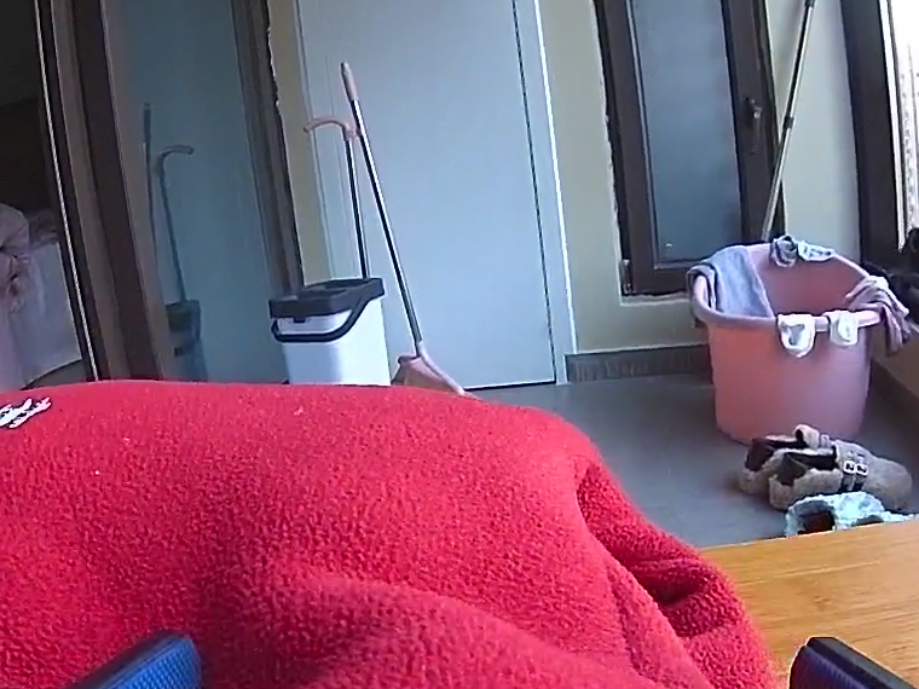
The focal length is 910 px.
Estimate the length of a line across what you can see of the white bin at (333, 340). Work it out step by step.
Physical size: about 24.4 cm
Edges: (276, 340), (384, 330)
Size in pixels = sqrt((384 - 276)^2 + (340 - 330)^2) = 108 px
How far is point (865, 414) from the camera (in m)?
1.814
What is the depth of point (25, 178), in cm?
218.3
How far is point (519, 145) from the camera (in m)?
2.288
